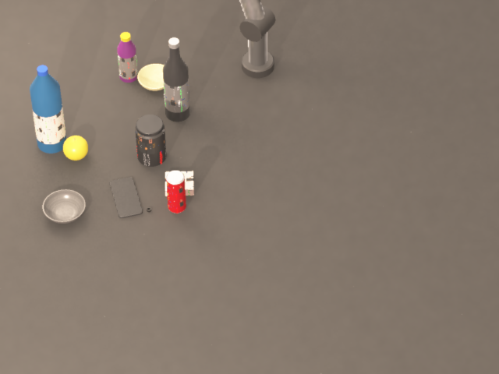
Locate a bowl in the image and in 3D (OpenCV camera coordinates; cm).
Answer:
(64, 206), at (-53.7, 5.5, 522.4)

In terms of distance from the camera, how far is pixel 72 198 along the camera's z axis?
5228 mm

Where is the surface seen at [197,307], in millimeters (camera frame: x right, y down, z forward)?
(-143, 333, 4979)

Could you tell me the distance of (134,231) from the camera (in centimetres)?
516.2

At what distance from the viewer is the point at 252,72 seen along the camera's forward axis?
218.56 inches

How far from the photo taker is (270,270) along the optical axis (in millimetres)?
5063

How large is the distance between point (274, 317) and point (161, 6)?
130.5 cm

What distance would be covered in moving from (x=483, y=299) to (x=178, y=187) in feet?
3.00

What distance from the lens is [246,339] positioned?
4905mm

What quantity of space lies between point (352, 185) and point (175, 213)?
52.6 centimetres

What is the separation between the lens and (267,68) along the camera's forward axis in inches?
218.54

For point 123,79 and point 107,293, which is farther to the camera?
point 123,79

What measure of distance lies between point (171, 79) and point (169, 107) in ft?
0.42

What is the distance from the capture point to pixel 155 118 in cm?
526.0

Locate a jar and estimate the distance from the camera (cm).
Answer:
(150, 140), 523.6 cm

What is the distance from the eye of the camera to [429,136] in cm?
540.0

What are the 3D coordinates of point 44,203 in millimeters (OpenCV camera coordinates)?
(-592, 48, 5191)

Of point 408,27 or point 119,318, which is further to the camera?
point 408,27

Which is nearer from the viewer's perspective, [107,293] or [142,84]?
[107,293]
